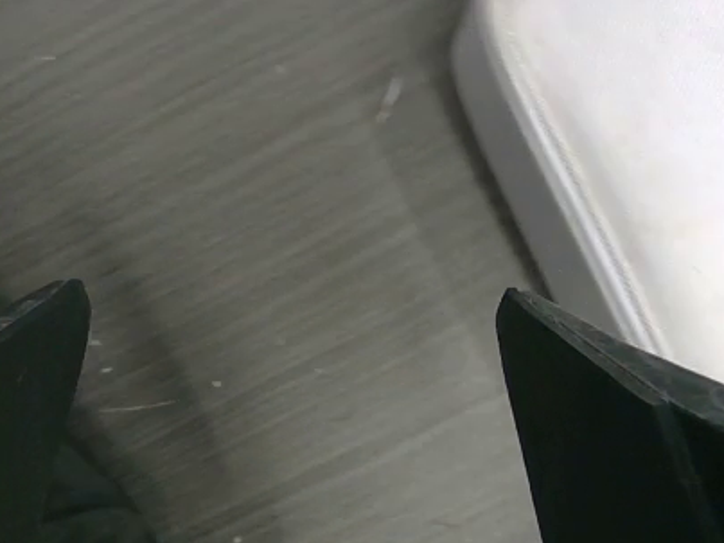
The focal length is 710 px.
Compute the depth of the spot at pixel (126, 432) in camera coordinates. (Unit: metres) Roughly 0.339 metres.
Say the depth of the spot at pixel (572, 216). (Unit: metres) Somewhere near 0.247 metres.
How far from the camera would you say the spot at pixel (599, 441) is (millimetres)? Looks like 105 millimetres.
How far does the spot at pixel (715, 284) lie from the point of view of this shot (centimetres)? Looks like 24.0 centimetres.
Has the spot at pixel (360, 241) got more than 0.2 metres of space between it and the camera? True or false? true
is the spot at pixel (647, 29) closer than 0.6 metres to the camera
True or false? true
